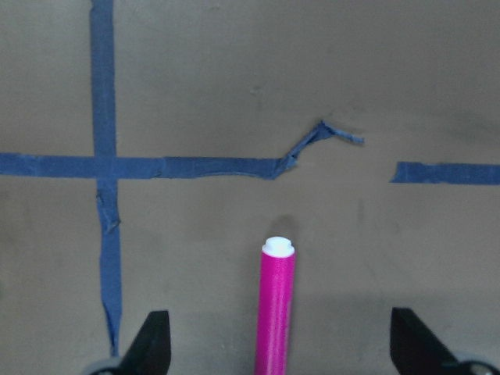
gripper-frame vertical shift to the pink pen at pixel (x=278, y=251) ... 2.9 cm up
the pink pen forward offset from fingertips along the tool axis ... 0.8 cm
